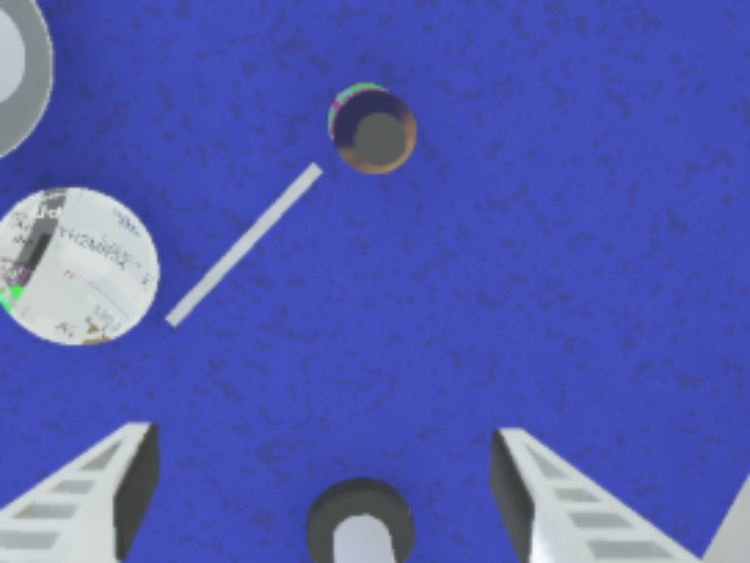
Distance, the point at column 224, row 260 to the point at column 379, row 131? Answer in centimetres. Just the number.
18.3

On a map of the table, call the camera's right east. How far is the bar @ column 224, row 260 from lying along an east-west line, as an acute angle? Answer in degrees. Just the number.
45

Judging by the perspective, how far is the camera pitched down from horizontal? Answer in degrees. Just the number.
70

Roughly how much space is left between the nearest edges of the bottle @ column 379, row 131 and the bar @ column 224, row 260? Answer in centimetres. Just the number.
2.1

